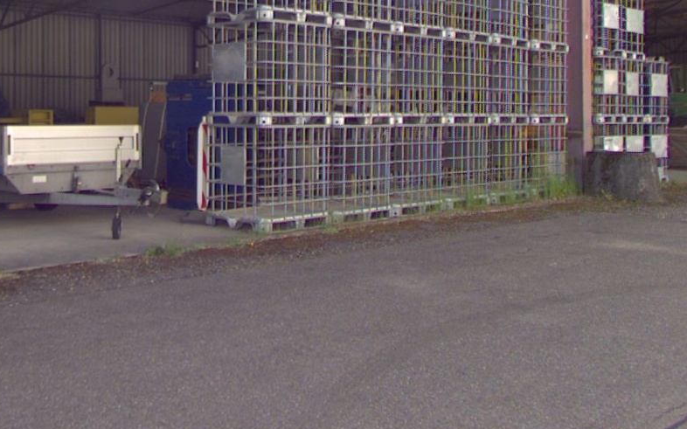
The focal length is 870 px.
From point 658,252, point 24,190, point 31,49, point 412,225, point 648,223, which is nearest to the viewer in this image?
point 24,190

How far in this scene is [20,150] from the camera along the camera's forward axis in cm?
875

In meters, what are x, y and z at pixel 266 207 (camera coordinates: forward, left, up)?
(10.68, 0.96, 0.08)

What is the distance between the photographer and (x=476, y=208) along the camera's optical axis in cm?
1271

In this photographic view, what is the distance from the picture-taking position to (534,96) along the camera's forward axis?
57.5 ft

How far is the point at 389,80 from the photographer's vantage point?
11.3m

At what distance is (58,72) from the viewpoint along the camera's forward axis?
76.5 ft

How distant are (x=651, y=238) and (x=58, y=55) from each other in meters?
17.6

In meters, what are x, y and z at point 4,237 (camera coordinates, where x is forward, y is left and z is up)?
(8.63, 3.49, -0.26)

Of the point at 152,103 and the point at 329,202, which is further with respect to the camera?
the point at 152,103

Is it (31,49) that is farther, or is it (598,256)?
(31,49)

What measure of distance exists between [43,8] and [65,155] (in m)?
15.3

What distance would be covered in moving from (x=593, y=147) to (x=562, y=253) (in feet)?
21.5

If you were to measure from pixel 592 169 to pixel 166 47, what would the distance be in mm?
15124

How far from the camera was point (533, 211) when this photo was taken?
42.0 feet

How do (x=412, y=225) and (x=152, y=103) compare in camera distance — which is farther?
(x=152, y=103)

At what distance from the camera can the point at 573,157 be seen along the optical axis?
15.7 m

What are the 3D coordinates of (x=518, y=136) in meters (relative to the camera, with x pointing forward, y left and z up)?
(14.04, -2.61, 1.18)

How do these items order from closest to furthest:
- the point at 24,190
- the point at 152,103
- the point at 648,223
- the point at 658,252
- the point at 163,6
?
the point at 24,190
the point at 658,252
the point at 648,223
the point at 152,103
the point at 163,6

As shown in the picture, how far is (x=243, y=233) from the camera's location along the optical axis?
9.30m

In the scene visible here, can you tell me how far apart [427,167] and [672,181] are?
24.9 feet

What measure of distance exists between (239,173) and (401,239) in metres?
1.89

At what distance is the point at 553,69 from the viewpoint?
15348mm
